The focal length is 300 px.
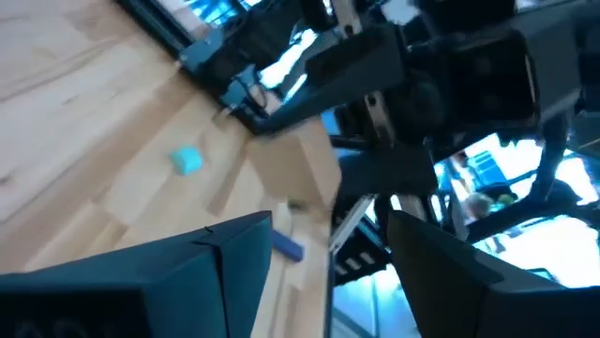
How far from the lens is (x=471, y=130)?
6.41 inches

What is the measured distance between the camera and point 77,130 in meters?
0.321

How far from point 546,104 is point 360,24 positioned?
0.316 ft

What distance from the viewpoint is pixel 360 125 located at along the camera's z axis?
7.55 inches

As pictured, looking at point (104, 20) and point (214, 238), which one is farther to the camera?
point (104, 20)

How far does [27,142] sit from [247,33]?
31.0 centimetres

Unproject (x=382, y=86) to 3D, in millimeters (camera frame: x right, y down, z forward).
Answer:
(38, -41, 146)

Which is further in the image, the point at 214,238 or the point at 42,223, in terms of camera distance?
the point at 42,223

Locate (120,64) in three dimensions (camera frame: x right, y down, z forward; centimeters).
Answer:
(-25.0, -14.8, 41.2)

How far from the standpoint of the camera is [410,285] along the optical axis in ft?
0.289

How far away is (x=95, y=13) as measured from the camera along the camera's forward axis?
42.0cm

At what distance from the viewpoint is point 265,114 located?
1.986 feet

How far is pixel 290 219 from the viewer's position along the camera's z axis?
21.35 inches

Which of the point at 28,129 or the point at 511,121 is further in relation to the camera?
the point at 28,129

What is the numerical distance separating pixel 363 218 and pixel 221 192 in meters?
0.384

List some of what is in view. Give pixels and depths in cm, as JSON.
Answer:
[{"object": "cube", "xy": [187, 160], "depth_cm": 40.8}]

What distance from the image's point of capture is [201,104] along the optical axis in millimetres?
504

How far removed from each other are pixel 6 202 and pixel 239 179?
27.9 centimetres
